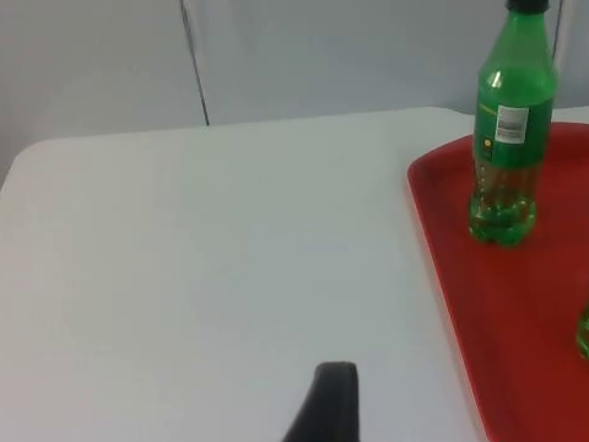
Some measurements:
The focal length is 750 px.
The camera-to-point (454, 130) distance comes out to 821 millimeters.
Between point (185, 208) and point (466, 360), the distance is 331 millimeters.
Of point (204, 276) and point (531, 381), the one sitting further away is point (204, 276).
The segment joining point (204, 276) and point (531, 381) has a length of 295 millimeters.
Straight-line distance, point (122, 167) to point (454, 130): 365 millimeters.
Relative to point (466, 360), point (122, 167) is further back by 260 millimeters.
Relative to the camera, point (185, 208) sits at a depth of 762 millimeters.
